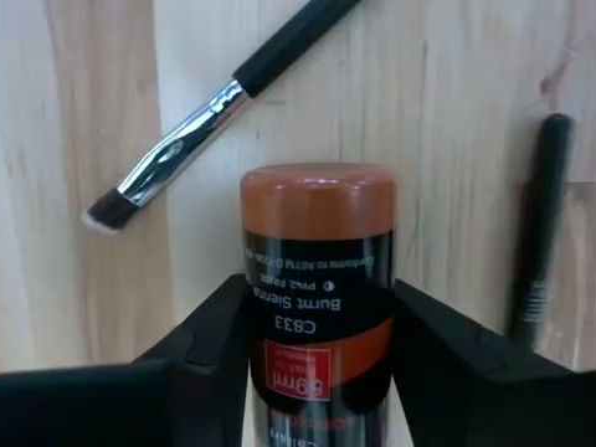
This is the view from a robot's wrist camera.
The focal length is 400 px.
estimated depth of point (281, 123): 95 millimetres
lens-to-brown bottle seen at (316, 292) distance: 77 millimetres
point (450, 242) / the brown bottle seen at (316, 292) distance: 44 millimetres
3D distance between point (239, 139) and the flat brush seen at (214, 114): 8 millimetres
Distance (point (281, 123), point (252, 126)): 7 millimetres
